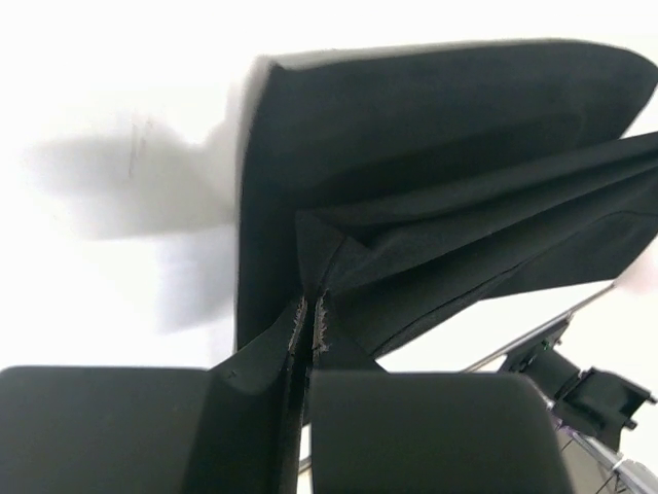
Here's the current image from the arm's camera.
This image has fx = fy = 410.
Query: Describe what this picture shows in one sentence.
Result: A gripper with two dark fingers pinches a folded piece of black cloth above a white surface, with a thin rod and a black clamp-like part at the lower right.
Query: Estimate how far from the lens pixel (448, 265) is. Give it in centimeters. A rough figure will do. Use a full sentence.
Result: The image puts pixel (448, 265) at a depth of 25 cm.
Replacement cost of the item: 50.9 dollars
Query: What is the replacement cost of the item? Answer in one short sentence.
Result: The replacement cost is 50.9 dollars.
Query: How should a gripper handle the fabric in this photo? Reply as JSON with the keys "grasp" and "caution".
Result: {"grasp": "pinch a fold of the fabric between the fingertips", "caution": "lift slowly so it does not slip or snag"}
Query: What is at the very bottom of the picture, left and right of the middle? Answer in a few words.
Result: The gripper's two dark fingers
